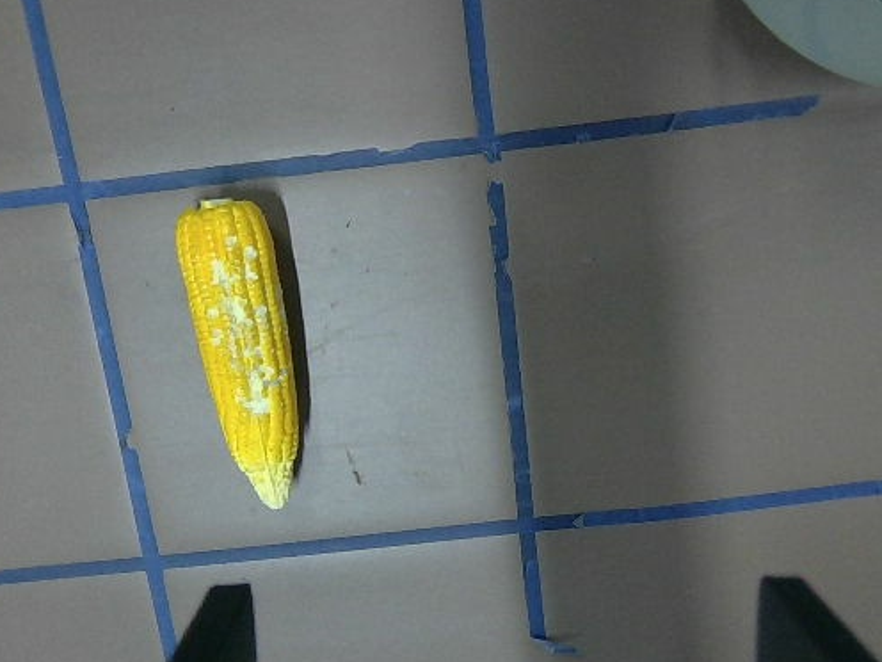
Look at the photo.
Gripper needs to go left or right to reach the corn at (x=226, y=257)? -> left
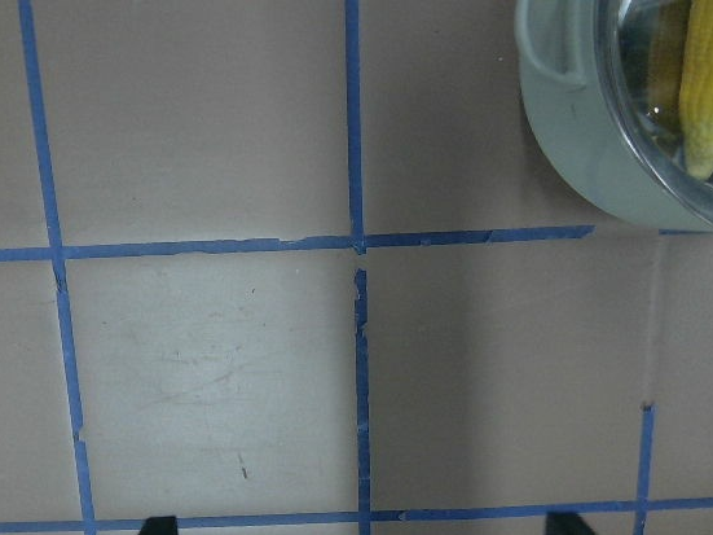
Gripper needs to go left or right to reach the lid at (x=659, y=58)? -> right
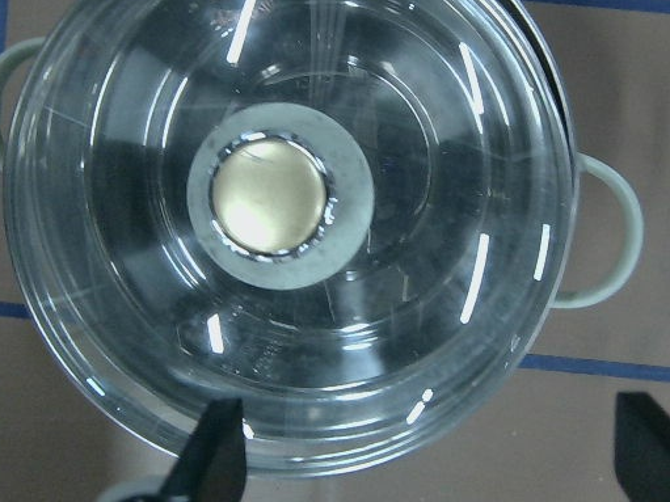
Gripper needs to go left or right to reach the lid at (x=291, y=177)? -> left
